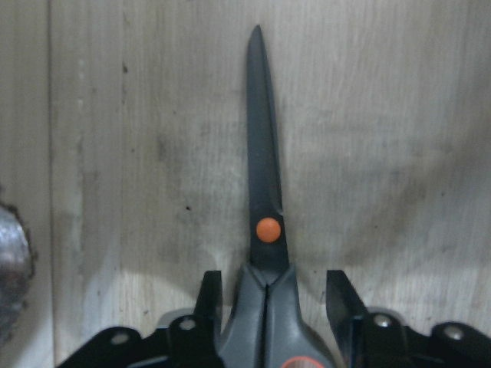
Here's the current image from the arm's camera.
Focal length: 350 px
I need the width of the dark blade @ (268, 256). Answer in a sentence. Width-wise, the dark blade @ (268, 256) comes in at 1.1 cm.
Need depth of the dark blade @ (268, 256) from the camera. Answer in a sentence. Seen from the camera, the dark blade @ (268, 256) lies at a depth of 13.5 cm.
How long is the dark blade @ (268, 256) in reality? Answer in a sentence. The span of the dark blade @ (268, 256) along its longest direction is 9.5 cm.
